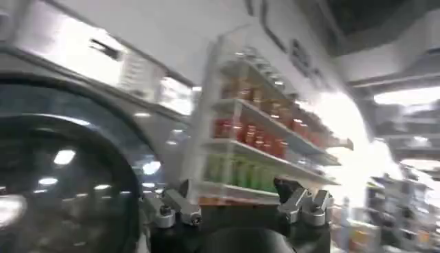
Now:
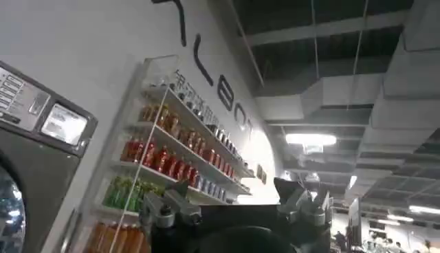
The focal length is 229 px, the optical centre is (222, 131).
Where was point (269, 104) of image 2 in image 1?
[352, 63]
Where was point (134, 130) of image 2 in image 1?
[219, 108]
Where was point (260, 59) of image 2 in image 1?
[336, 12]
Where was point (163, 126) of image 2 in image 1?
[246, 100]
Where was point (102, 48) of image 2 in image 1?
[179, 34]
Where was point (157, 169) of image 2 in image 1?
[246, 143]
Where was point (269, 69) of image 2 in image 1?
[347, 21]
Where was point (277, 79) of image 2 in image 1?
[360, 31]
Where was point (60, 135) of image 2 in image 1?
[174, 106]
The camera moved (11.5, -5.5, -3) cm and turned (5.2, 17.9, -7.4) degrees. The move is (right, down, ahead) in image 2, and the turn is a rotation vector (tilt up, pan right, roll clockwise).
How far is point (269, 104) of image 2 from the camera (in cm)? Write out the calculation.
In image 1: (352, 63)
Lens distortion: small
Corrected for the turn = (352, 63) rotated by (-5.2, -17.9, 7.4) degrees = (273, 102)
Shift in x = 273 - 269 = 4 px, too small to triangulate
Depth: about 529.3 cm
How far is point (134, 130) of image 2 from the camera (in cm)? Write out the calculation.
In image 1: (219, 108)
Lens distortion: small
Corrected for the turn = (219, 108) rotated by (-5.2, -17.9, 7.4) degrees = (147, 123)
Shift in x = 147 - 134 = 13 px
Pixels from centre = 147 - 222 = -75 px
Depth = (focal length * move right - pixels from centre * move ahead) / shift = (229 * 11.5 - (-75) * (-3)) / 13 = (2633.5 - 225) / 13 = 2408.5 / 13 = 185.3 cm
